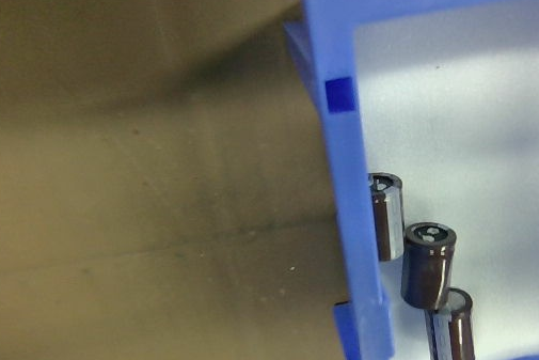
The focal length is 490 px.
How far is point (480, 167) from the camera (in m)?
0.311
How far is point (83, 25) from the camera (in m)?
0.245
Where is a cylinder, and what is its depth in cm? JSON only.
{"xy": [385, 186], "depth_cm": 27.4}
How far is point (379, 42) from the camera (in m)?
0.265
